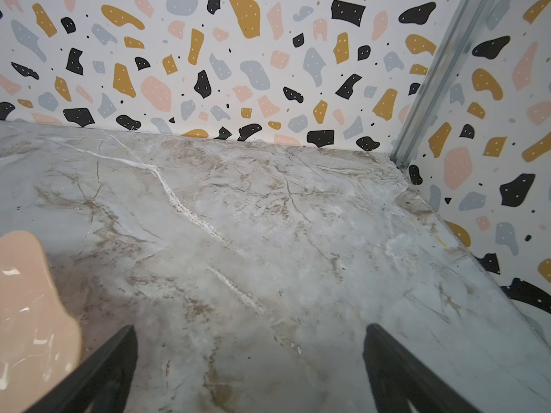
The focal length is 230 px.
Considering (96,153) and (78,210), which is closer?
(78,210)

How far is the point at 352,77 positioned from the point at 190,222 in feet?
1.22

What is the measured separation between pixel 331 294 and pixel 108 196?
28.7 centimetres

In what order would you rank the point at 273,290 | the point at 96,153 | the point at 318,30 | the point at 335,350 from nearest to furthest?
the point at 335,350
the point at 273,290
the point at 96,153
the point at 318,30

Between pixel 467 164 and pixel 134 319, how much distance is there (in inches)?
18.91

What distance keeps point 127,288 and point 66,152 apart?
0.945ft

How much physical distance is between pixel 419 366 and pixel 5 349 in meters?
0.23

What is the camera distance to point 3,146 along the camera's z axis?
12.78 inches

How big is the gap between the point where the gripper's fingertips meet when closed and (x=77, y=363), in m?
0.11

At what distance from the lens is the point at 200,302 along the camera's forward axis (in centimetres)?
20.0

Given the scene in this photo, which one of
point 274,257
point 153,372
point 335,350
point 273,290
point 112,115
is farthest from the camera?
point 112,115

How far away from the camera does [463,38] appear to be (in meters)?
0.39

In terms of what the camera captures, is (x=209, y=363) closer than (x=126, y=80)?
Yes

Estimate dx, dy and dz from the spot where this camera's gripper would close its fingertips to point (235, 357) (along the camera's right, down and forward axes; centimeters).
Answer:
(-2.0, 5.7, 7.9)

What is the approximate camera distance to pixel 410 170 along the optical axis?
504 mm

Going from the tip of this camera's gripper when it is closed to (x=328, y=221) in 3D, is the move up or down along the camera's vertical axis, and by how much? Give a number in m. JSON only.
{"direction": "up", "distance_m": 0.032}

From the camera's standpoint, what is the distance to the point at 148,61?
0.39m

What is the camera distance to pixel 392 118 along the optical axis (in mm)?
479

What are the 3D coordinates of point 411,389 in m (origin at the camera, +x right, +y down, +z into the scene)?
(0.039, 0.050, 0.073)

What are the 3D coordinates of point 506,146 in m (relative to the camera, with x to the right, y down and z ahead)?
(0.301, -0.075, 0.338)

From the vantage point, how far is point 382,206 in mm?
344

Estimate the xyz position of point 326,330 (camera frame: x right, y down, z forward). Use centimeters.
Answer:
(4.1, 9.7, 20.1)

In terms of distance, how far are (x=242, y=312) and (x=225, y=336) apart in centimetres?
2.3

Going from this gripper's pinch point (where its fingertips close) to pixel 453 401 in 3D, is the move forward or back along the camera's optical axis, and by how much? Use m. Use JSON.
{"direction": "back", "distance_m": 0.030}

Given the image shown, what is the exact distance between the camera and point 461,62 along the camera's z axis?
0.40m

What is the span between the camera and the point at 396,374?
79mm

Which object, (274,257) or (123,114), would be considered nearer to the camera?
(274,257)
